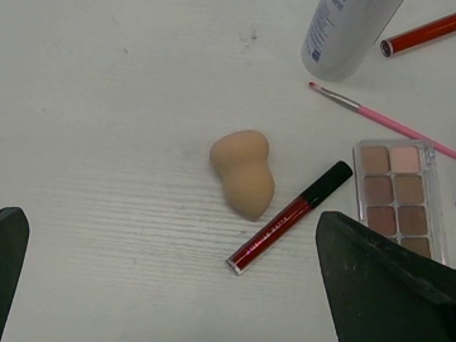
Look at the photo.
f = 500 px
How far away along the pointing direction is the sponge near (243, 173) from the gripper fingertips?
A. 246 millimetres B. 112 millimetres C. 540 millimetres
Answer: B
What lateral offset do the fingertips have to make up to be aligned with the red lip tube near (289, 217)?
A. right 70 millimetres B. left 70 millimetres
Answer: A
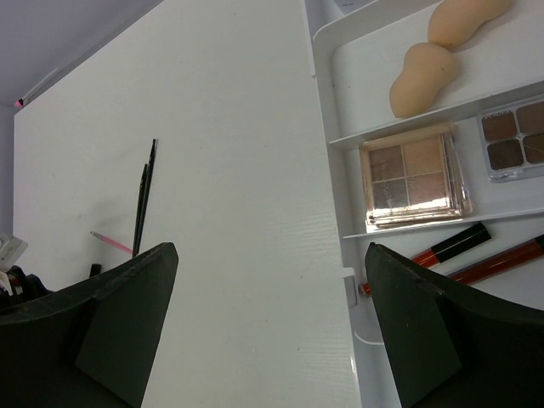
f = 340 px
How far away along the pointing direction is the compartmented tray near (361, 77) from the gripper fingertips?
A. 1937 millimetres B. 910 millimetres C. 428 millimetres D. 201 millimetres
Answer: D
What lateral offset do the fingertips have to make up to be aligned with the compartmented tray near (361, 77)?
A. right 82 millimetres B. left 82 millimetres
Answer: A
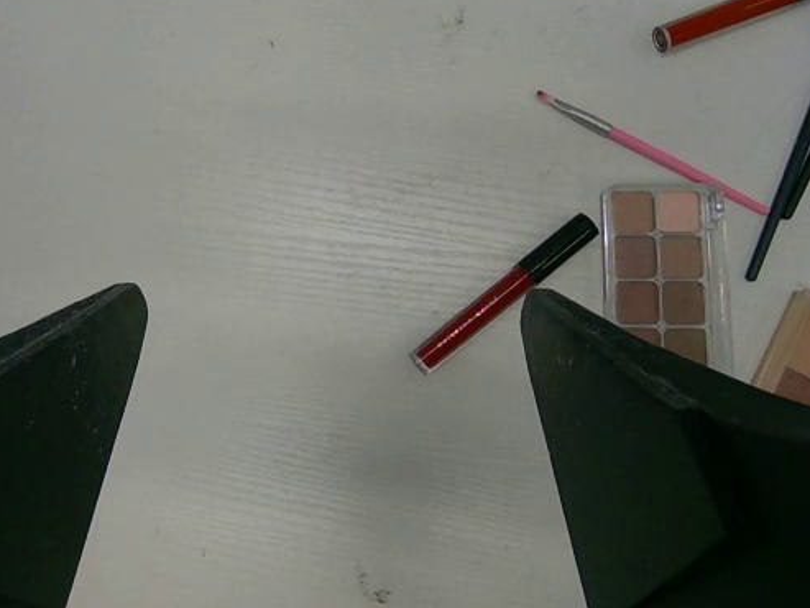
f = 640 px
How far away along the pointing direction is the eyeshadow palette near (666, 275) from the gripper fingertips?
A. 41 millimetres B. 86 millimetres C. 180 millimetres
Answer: B
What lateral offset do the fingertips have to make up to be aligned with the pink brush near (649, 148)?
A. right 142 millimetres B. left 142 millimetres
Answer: A
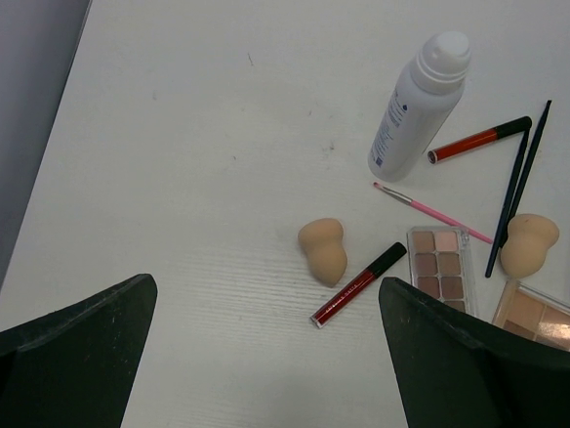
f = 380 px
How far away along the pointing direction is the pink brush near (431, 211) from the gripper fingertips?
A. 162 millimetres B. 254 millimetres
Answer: A
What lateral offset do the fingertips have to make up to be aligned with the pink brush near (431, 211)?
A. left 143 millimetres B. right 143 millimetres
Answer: B
